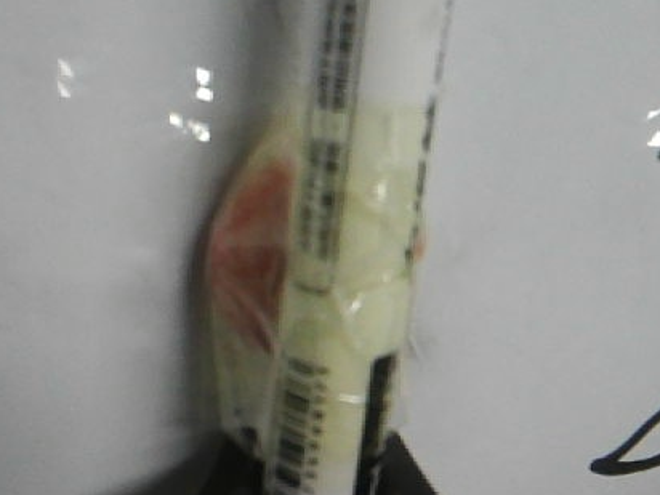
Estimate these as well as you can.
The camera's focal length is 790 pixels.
How far is the surface at (201, 394) located from the surface at (93, 50)?
[A] 0.025 m
[B] 0.103 m
[C] 0.051 m

C

What is the Euclidean distance between the surface at (359, 338) and the surface at (162, 128)?
[A] 0.025 m
[B] 0.039 m

B

What depth would a depth sensor at the camera report for the surface at (359, 338)?
[A] 0.091 m
[B] 0.177 m

A

Can you tell how far the surface at (298, 144) is from the camera?
[A] 0.101 m
[B] 0.211 m

A

Any idea how far the surface at (298, 144) is from the surface at (513, 356)?
[A] 0.031 m
[B] 0.061 m
[C] 0.016 m
[D] 0.120 m

B

Camera-wise, the surface at (513, 356) or the surface at (201, 394), which is closer?
[A] the surface at (201, 394)
[B] the surface at (513, 356)

A

